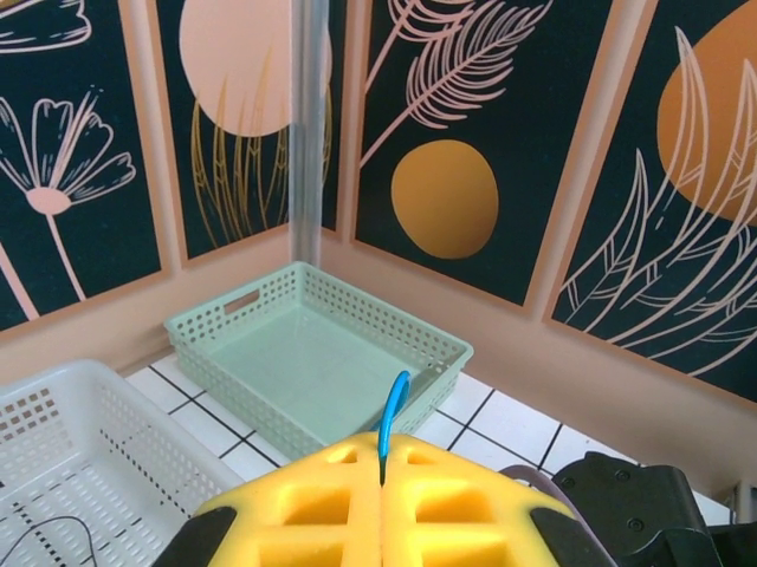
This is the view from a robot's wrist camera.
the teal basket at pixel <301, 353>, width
34.3 centimeters
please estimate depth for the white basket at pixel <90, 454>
51.6 centimeters
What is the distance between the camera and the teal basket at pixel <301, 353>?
70.2 centimeters
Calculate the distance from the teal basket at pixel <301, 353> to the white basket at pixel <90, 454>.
29.0 centimeters
